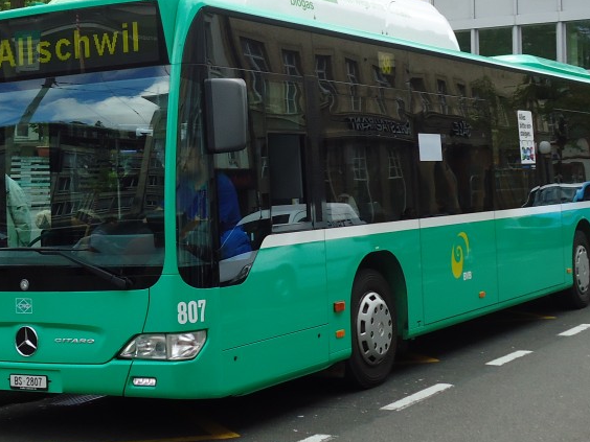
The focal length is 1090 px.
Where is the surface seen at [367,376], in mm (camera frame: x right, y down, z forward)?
(560, 1201, 8637)

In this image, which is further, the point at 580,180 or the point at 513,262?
the point at 580,180

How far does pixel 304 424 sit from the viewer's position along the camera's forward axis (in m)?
7.61

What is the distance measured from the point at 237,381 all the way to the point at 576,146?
25.2ft

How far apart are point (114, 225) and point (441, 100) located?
4284 millimetres

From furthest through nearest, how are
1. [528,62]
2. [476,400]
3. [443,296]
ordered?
[528,62] > [443,296] > [476,400]

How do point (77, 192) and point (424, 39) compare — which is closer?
point (77, 192)

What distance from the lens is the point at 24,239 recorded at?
7006 millimetres

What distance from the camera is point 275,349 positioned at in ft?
24.2

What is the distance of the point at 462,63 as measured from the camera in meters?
10.6

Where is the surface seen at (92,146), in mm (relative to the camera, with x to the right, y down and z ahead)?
(-1270, -465, 6808)

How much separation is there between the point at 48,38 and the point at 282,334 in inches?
99.2

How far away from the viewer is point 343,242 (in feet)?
27.0

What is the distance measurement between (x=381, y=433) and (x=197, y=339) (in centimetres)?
145

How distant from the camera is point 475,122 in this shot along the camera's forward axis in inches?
422

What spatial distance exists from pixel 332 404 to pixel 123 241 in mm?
2360

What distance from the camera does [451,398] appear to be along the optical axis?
27.6 feet

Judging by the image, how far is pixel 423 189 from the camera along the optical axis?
951 centimetres

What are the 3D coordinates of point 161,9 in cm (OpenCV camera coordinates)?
(-83, -132, 674)

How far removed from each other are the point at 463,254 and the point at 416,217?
3.53 ft

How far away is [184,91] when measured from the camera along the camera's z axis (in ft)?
22.0

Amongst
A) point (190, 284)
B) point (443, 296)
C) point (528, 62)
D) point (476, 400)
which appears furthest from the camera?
point (528, 62)

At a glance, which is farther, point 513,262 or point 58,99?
point 513,262
